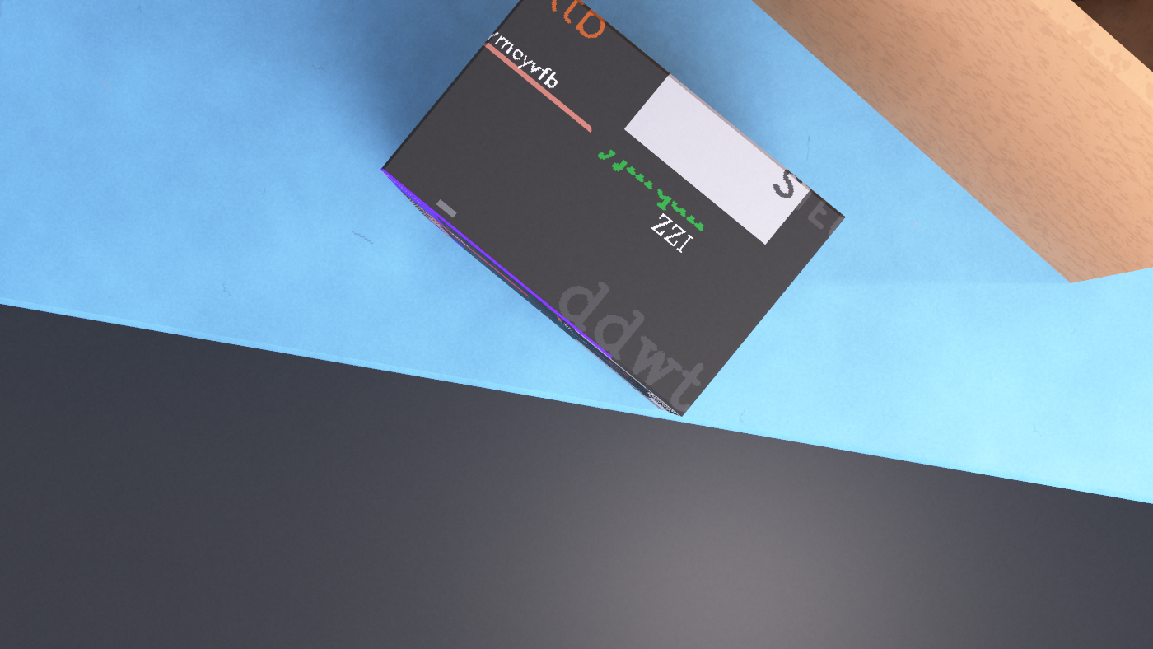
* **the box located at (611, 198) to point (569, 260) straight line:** 1.8 centimetres
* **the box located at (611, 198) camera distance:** 53.1 centimetres
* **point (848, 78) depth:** 68.3 centimetres
